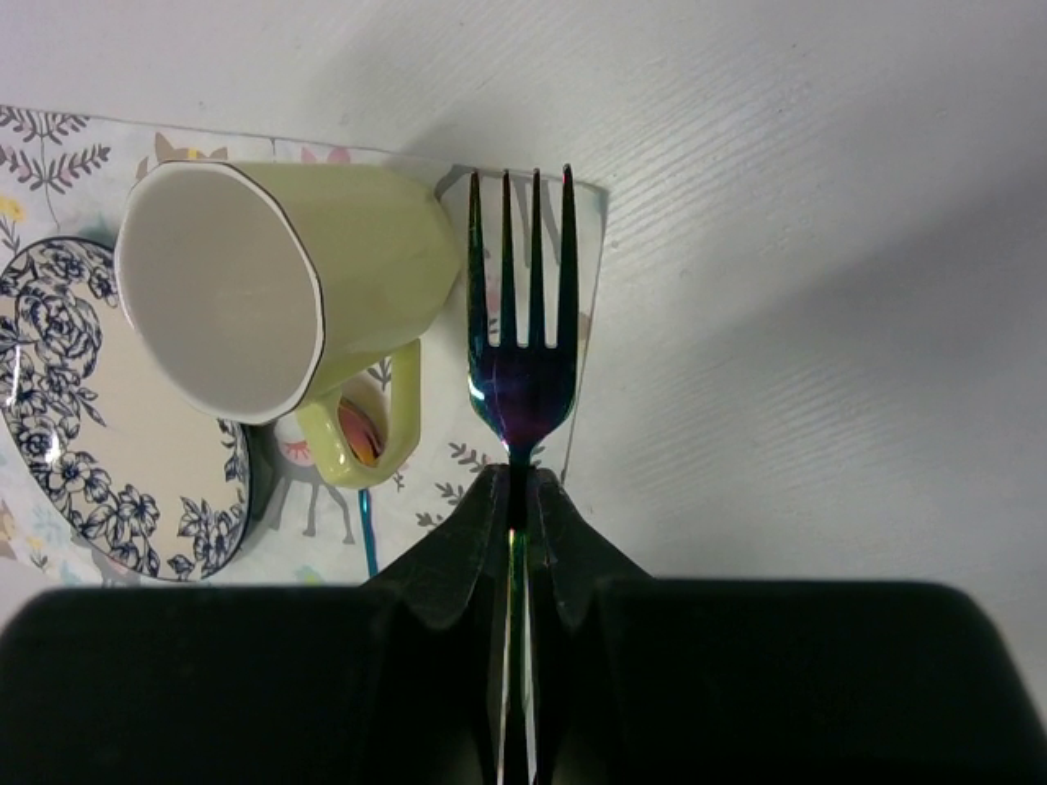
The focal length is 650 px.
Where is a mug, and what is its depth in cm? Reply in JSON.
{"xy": [270, 278], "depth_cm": 23.6}
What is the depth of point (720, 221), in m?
0.235
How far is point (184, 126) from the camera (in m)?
0.316
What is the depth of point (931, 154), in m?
0.205
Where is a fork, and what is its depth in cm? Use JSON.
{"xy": [521, 385], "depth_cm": 13.9}
